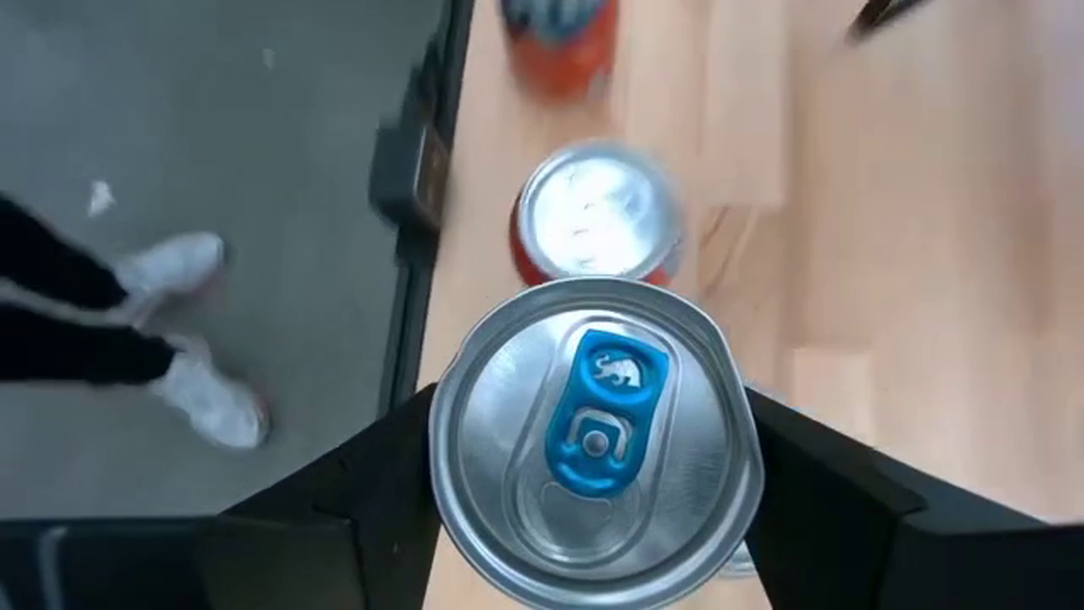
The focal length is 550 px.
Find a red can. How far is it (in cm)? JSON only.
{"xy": [563, 31], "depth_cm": 27.0}
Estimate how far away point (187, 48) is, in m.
1.31
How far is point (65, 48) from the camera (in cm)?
134.6
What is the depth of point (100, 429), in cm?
109.7
